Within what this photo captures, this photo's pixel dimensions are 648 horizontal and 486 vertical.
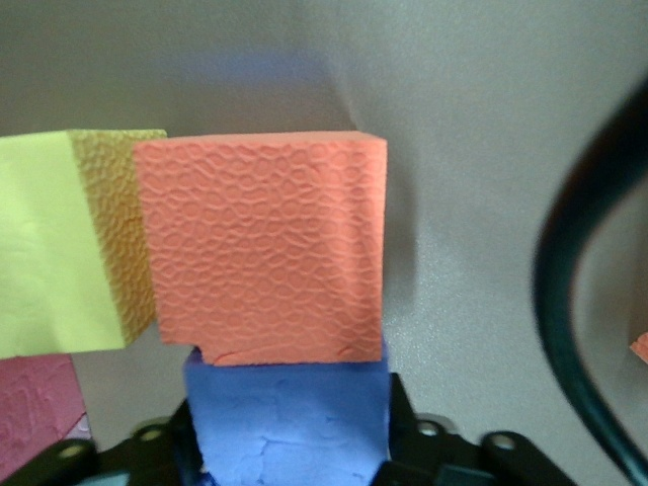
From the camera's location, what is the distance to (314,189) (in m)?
0.094

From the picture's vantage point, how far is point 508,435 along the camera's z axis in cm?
10.3

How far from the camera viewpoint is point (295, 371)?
0.109 m

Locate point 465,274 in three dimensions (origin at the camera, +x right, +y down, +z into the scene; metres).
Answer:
(0.059, 0.013, 0.166)

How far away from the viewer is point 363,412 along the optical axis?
0.113 meters

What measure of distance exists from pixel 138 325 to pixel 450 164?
0.124 m

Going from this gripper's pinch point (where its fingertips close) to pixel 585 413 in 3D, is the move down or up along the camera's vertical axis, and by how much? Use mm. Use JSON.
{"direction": "down", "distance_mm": 21}

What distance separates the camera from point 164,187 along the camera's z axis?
0.094m

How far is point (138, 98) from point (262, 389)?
4.57 inches

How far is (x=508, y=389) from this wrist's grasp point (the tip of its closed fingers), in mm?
98

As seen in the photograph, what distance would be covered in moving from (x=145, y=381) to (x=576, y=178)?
0.675 feet

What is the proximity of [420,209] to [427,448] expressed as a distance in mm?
89

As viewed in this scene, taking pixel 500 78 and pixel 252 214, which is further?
pixel 500 78

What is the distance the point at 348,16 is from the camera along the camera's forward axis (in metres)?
0.140

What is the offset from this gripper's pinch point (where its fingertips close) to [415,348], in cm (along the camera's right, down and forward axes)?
(5.1, -1.3, 1.1)

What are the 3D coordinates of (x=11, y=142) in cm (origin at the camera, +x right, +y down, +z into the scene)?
(-7.5, -2.4, 9.2)

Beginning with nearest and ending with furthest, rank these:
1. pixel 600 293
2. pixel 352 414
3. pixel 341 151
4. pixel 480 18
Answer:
1. pixel 341 151
2. pixel 352 414
3. pixel 480 18
4. pixel 600 293

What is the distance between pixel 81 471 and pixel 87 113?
0.402 feet

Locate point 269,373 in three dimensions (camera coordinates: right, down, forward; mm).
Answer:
(-16, 36, 109)

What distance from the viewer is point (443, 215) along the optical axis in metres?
0.159

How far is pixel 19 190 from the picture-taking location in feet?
0.313

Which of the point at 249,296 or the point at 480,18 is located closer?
the point at 249,296

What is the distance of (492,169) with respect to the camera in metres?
0.154

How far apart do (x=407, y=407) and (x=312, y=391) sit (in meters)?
0.036

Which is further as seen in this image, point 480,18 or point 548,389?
point 548,389

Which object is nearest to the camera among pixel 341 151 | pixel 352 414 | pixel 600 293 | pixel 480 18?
pixel 341 151

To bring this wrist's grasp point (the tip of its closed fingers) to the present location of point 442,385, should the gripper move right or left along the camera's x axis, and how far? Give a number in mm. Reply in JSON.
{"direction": "right", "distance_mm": 65}
